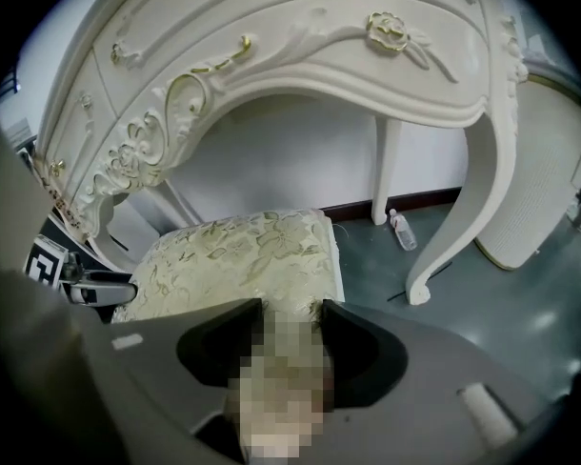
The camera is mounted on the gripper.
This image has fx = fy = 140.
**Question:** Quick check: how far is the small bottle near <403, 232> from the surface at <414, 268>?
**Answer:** 12 in

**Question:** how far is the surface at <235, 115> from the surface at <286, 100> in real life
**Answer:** 7 in

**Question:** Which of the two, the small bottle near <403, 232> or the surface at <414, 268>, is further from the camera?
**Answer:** the small bottle near <403, 232>

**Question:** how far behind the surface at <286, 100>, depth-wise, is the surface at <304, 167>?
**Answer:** 7 in

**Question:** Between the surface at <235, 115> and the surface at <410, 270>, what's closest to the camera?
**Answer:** the surface at <235, 115>

